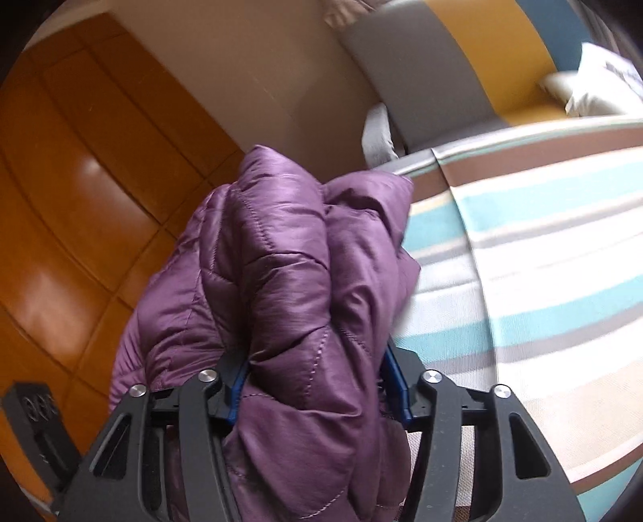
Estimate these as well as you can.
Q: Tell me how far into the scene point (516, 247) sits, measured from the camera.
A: 10.9 cm.
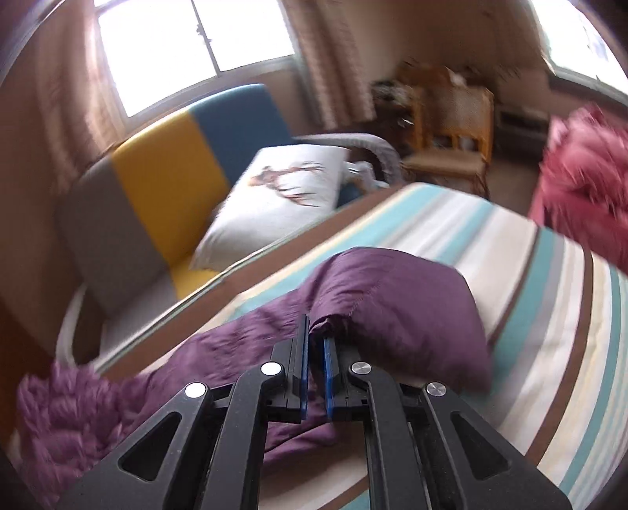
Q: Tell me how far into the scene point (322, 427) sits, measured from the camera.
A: 12.8 cm.
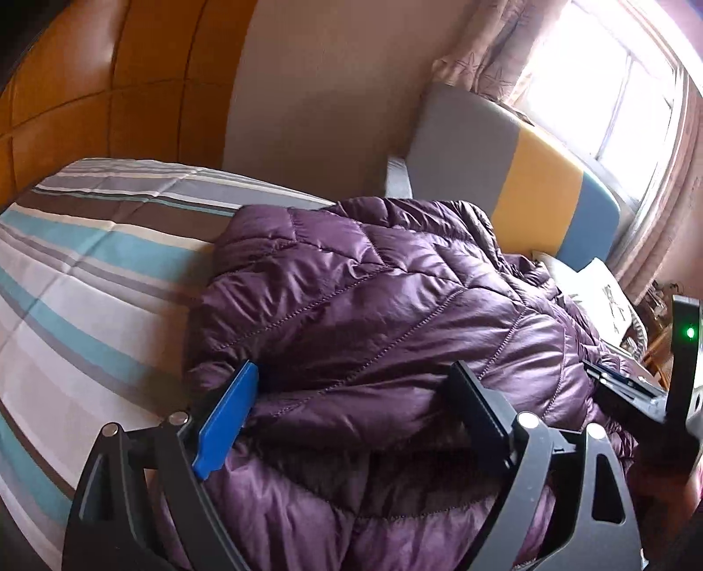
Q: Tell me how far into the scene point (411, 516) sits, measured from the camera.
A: 8.6 cm.
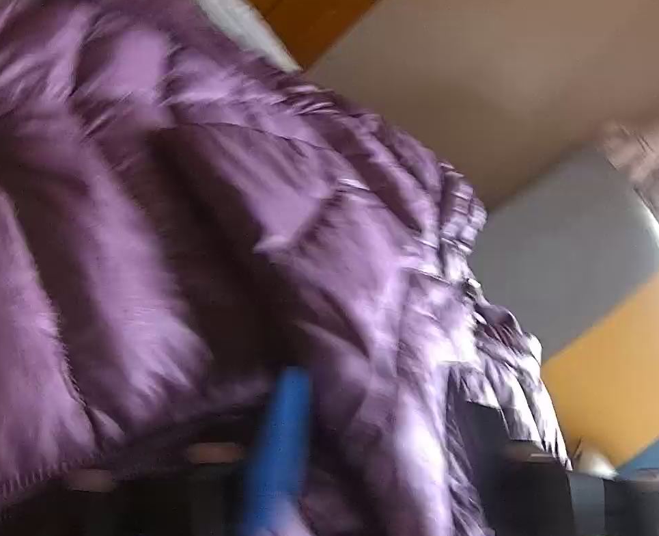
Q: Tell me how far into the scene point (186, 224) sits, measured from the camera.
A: 16.4 cm.
